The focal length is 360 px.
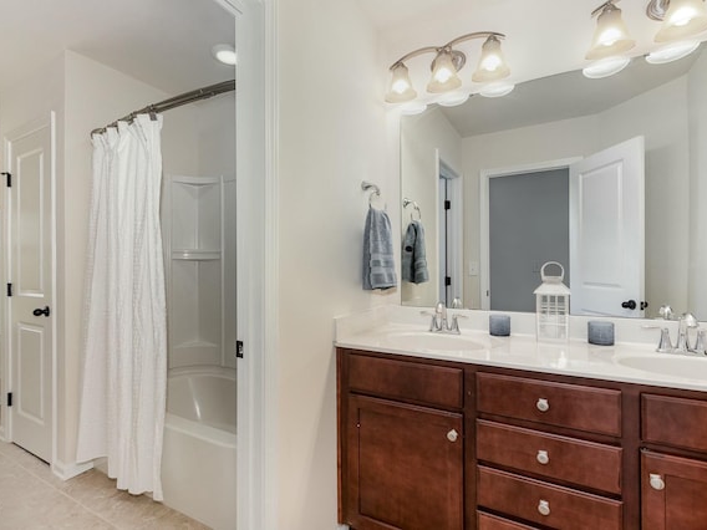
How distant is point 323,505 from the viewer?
1496 millimetres

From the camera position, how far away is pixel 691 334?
4.64 feet

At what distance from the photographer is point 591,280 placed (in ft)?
5.48

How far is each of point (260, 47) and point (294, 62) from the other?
0.48 ft

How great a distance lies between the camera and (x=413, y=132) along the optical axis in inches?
82.8

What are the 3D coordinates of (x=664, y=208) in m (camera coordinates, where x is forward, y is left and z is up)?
(1.54, -1.31, 0.24)

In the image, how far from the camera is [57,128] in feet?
7.05

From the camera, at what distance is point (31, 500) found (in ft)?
6.15

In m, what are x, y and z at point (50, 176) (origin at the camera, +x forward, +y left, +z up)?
(2.21, 1.85, 0.54)

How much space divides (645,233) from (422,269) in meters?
1.02

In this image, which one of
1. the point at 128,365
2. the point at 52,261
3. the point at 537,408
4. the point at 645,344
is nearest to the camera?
the point at 537,408

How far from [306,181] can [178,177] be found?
5.73ft

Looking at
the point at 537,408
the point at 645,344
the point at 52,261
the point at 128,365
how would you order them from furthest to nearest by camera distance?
the point at 52,261
the point at 128,365
the point at 645,344
the point at 537,408

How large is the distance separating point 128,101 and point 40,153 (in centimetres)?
63

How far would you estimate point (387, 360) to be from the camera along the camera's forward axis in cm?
148

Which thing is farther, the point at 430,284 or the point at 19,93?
the point at 19,93

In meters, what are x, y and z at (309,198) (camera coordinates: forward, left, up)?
(1.44, 0.18, 0.27)

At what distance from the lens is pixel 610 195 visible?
1.65 m

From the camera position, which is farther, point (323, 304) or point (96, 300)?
point (96, 300)

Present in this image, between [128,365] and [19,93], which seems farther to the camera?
[19,93]

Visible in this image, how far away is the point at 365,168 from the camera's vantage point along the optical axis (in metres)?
1.88

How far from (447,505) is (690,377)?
3.23 feet

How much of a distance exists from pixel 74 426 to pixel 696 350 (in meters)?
3.05
